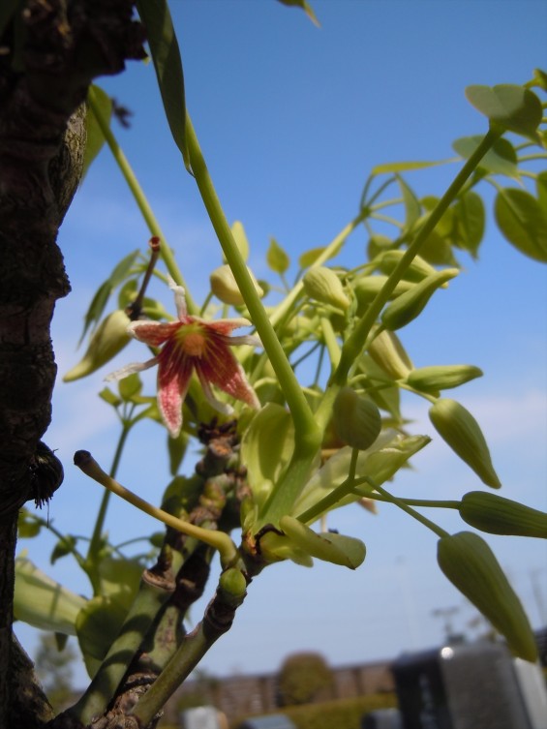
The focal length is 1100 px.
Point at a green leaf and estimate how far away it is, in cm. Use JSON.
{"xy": [267, 448], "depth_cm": 18.5}
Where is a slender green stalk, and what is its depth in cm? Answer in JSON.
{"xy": [250, 294], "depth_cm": 15.6}
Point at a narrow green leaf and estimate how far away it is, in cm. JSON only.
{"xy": [95, 128], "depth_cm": 19.3}
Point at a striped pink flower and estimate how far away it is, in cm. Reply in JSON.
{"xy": [192, 358], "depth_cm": 19.6}
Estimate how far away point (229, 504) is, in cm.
19.0
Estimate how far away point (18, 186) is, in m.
0.12
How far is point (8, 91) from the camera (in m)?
0.12
